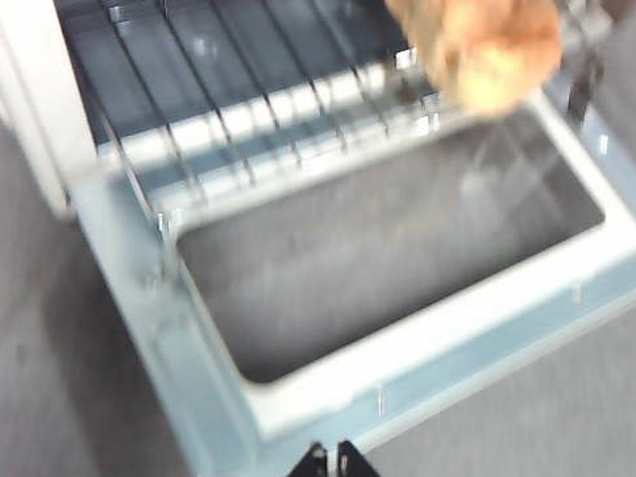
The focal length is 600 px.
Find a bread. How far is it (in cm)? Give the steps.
Pixel: (486, 52)
Endpoints: (419, 57), (560, 57)
Apparent span = 560 - 419 = 141 px
True span ≈ 6.3 cm
Depth = focal length * true span / apparent span = 600 * 6.3 / 141 = 26.8 cm
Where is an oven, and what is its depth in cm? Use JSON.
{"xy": [333, 251], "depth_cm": 34.2}
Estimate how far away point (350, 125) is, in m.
0.325
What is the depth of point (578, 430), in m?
0.330
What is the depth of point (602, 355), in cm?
35.1
